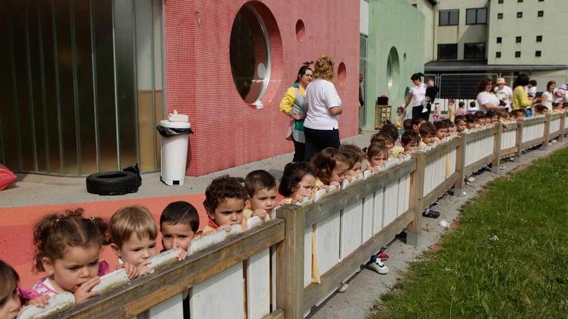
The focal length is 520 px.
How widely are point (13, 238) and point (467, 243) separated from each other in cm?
479

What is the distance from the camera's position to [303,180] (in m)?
4.34

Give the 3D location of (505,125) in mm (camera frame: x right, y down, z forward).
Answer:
(4619, -715, 10953)

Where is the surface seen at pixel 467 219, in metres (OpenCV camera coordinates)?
(2.37, 0.77, 6.75)

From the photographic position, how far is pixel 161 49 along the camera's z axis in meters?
8.83

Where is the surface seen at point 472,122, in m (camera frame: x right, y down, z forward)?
(3.59, -0.71, 9.96)

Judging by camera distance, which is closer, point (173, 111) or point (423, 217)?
point (423, 217)

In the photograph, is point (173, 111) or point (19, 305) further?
point (173, 111)

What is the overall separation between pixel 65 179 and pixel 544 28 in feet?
173

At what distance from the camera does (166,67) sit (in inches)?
350

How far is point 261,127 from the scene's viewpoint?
1098cm

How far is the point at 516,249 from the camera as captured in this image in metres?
5.38

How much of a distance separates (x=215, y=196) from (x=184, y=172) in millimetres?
4860

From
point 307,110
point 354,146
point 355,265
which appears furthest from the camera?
point 307,110

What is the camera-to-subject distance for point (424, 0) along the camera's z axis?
51.9m

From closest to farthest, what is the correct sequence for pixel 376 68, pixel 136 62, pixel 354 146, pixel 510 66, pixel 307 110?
pixel 354 146
pixel 307 110
pixel 136 62
pixel 376 68
pixel 510 66

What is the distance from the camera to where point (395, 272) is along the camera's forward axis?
503 centimetres

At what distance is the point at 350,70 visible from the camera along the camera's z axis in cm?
1658

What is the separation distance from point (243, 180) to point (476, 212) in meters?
3.81

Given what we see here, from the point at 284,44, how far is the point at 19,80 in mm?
5501

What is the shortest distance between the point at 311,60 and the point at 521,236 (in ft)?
27.0

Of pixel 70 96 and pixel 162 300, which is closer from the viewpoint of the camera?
pixel 162 300

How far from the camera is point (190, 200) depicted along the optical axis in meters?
7.10
